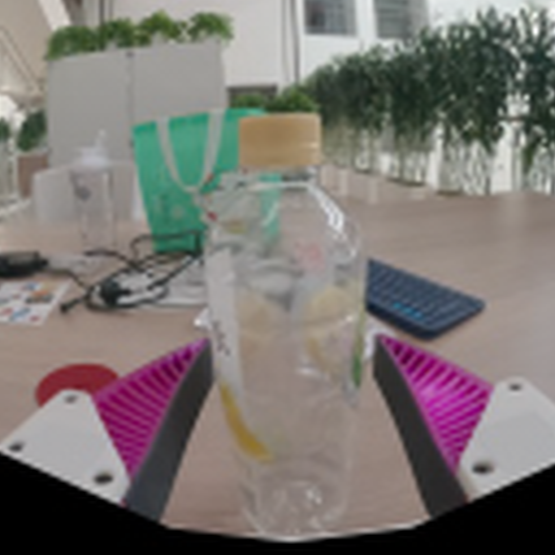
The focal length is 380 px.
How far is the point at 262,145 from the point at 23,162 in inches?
136.86

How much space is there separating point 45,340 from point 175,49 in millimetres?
2915

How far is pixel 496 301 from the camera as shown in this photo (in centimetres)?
43.4

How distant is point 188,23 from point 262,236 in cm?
339.6

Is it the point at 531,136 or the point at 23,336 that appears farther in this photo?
the point at 531,136

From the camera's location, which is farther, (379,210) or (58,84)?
(58,84)

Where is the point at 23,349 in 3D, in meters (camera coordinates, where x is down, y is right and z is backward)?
(0.100, -0.291, -0.362)

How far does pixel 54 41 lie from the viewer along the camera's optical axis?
2349 millimetres

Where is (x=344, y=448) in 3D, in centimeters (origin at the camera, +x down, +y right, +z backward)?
(8.3, 3.0, -16.5)

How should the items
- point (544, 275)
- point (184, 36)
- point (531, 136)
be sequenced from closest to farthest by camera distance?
point (544, 275), point (531, 136), point (184, 36)

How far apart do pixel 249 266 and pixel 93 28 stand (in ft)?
11.33

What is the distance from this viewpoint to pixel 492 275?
1.670ft

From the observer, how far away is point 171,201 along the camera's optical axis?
2.160 ft

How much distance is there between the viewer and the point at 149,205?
670 millimetres

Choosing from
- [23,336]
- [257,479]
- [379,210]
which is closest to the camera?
[257,479]

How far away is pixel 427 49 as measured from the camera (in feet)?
8.83

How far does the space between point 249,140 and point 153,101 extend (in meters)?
3.02

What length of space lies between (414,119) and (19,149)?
3.77 meters

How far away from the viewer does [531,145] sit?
2.06 metres

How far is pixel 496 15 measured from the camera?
192.6 cm

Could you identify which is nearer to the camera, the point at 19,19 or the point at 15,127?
the point at 15,127

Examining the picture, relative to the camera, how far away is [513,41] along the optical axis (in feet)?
6.27

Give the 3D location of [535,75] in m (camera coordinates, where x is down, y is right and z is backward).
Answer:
(-1.249, 1.749, -1.831)
